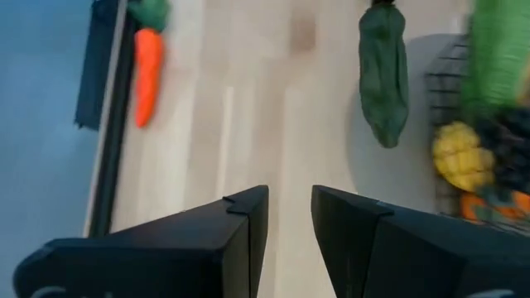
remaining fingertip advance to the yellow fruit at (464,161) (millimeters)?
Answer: approximately 242 millimeters
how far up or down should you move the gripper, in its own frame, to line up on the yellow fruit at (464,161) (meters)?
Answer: down by 0.082 meters
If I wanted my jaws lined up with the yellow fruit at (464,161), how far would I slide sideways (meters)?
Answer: right by 0.260 meters
